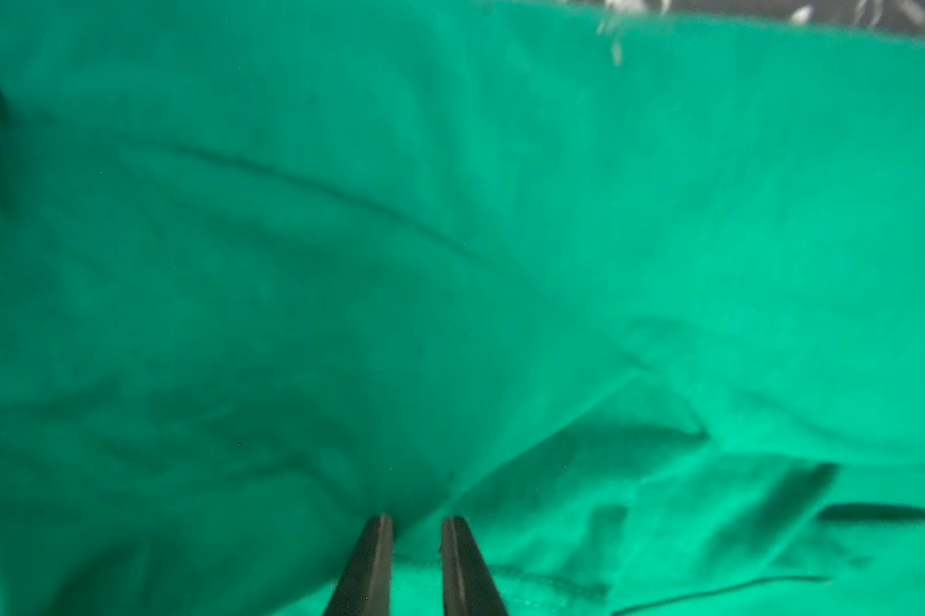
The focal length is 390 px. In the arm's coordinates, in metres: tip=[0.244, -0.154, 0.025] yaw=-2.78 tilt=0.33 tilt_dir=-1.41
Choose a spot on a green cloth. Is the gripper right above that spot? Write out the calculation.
Green cloth: pixel (314, 256)
Going straight down, the gripper lands at: (419, 511)
Offset right in the picture ≈ -0.026 m
Offset up in the picture ≈ 0.064 m
Picture right, in the arm's axes = (cos(yaw), sin(yaw)) = (cos(-2.78), sin(-2.78)) = (-0.935, -0.354)
Picture up, in the arm's axes = (-sin(yaw), cos(yaw)) = (0.354, -0.935)
Move = offset right · picture right + offset up · picture up = -0.026 · (-0.935, -0.354) + 0.064 · (0.354, -0.935) = (0.047, -0.051) m
Goal = tip + move = (0.244, -0.154) + (0.047, -0.051) = (0.291, -0.205) m
Distance to move = √(0.047² + (-0.051)²) = 0.069 m
Lined up (within 0.02 m)? 0.069 ≥ 0.02, so no
